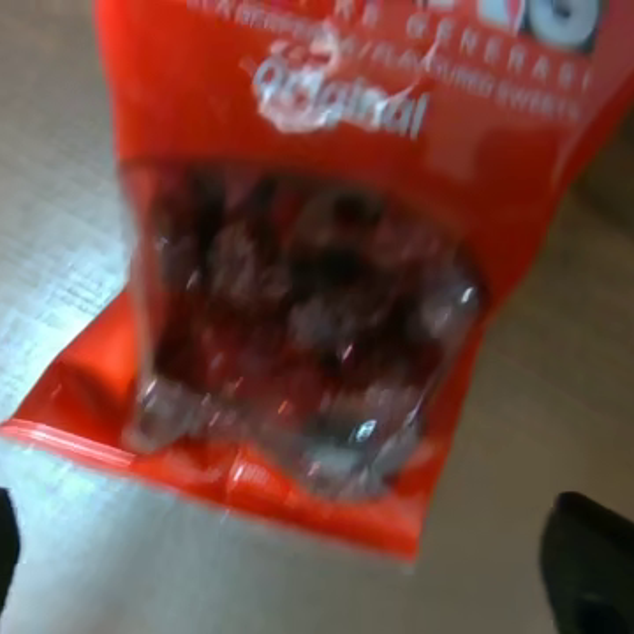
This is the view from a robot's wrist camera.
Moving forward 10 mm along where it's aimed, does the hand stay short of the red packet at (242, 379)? yes
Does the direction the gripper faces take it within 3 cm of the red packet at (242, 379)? yes
